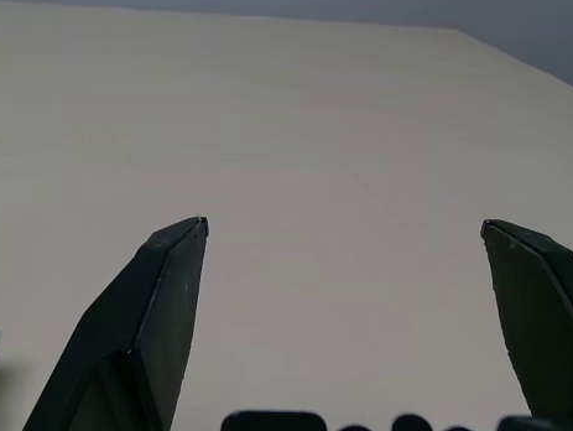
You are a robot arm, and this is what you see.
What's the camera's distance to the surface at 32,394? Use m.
0.250 meters.
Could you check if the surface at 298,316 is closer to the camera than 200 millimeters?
No.
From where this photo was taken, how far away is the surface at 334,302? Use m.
0.327 meters.
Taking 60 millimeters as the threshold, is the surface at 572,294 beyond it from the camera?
Yes.
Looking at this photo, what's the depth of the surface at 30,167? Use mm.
418 millimeters.
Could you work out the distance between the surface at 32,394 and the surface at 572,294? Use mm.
252 millimeters.
